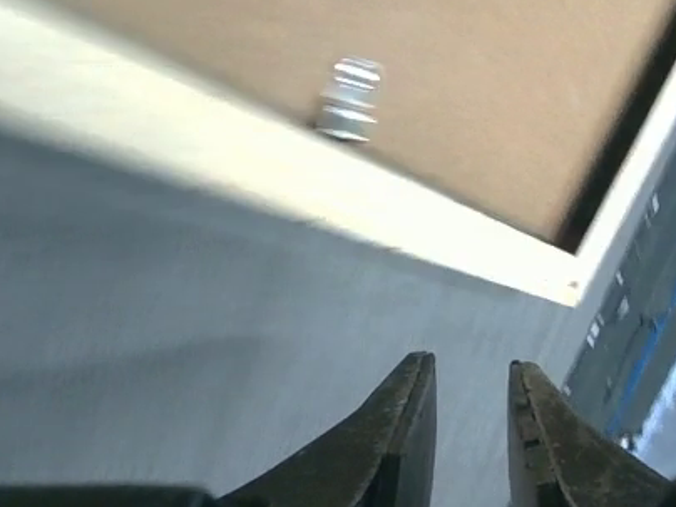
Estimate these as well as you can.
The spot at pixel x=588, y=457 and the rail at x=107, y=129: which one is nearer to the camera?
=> It looks like the spot at pixel x=588, y=457 is nearer.
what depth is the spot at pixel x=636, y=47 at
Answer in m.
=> 0.218 m or so.
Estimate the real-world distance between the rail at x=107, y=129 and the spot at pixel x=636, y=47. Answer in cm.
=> Straight line: 16.3 cm.
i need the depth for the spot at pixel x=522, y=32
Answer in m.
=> 0.184 m from the camera.
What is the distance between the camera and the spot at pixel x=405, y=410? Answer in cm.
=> About 11.0 cm.
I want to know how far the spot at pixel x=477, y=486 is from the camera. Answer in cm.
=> Maybe 27.8 cm.
